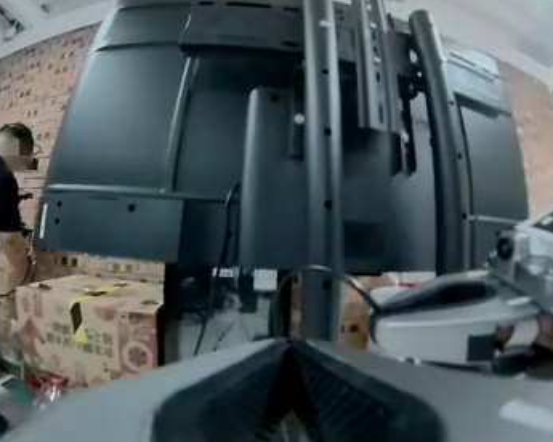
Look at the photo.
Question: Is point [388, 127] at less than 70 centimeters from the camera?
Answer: yes

